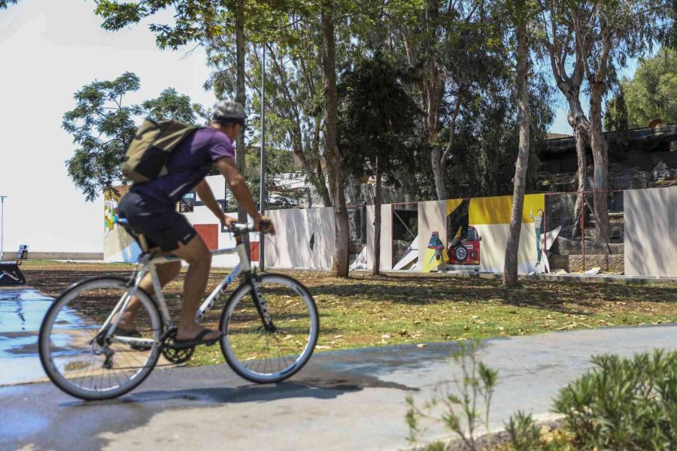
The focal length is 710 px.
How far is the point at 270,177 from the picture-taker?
145ft

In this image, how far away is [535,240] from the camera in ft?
67.3

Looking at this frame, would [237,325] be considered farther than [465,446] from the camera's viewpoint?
Yes

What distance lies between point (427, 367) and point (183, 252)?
6.41 feet

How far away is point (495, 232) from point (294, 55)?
819cm

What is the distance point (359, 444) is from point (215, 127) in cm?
228

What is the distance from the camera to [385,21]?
21562 mm

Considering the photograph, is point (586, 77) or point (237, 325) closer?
point (237, 325)

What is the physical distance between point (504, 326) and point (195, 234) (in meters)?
5.61

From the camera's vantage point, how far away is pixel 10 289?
14.7 meters

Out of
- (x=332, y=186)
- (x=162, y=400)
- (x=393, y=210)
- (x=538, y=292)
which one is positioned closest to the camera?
(x=162, y=400)

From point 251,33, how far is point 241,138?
3068 mm

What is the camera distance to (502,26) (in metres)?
20.6

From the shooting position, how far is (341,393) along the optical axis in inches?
169

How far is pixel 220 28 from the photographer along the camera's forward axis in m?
18.3

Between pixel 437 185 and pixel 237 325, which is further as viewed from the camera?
pixel 437 185

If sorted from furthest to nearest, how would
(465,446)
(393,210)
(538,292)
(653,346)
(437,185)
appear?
(437,185), (393,210), (538,292), (653,346), (465,446)

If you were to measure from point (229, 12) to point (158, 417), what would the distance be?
15.7 metres

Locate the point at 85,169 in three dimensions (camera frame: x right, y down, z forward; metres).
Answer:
(-16.17, -3.58, 45.59)

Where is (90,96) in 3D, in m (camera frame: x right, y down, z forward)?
(-15.42, -8.03, 44.41)

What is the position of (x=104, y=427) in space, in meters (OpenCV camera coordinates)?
(-1.19, 1.03, 3.63)

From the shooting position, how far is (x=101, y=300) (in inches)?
195

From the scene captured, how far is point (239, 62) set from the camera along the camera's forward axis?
17859 millimetres
